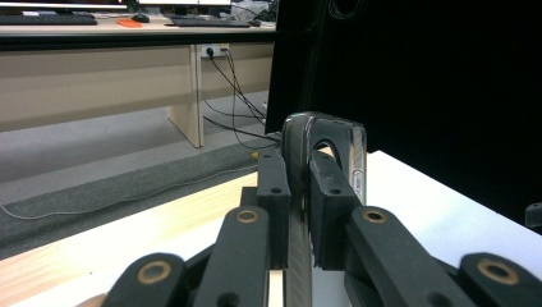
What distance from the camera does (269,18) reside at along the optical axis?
184.1 cm

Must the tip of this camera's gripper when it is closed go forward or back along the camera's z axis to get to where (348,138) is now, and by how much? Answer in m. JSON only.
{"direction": "forward", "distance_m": 0.020}

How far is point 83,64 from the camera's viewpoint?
129.2 centimetres

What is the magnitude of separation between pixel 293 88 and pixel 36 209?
4.617 ft

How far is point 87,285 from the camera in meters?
0.32

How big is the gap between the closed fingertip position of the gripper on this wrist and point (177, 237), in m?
0.34

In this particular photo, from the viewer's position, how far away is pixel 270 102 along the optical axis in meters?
1.60

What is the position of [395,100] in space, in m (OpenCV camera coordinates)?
(0.519, -0.222, 1.149)

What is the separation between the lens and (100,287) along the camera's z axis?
0.32 m

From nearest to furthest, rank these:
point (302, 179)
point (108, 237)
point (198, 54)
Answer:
point (302, 179) < point (108, 237) < point (198, 54)

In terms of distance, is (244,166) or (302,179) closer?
(302,179)

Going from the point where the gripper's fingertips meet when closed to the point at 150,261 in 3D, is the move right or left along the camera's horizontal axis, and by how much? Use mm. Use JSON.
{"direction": "left", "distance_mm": 35}

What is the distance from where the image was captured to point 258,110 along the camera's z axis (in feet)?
6.61

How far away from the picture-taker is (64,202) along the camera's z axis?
4.468 feet

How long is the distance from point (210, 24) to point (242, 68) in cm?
30.8

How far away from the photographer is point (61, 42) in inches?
33.30

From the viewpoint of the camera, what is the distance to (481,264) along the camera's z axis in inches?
2.20

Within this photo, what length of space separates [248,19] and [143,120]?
1.10m

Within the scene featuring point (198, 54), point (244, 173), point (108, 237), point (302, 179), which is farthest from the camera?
point (244, 173)

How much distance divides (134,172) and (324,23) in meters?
1.30

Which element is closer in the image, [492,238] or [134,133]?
[492,238]

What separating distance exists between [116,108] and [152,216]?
1.25m

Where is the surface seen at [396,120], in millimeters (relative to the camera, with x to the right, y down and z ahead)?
(532, -139, 1167)

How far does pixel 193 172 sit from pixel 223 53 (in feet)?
2.33

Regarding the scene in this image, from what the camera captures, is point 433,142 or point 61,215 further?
point 61,215

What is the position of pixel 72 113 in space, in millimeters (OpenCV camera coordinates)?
(-988, -203, 1370)

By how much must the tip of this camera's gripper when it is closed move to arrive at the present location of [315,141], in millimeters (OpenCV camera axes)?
(9, -13, 5)
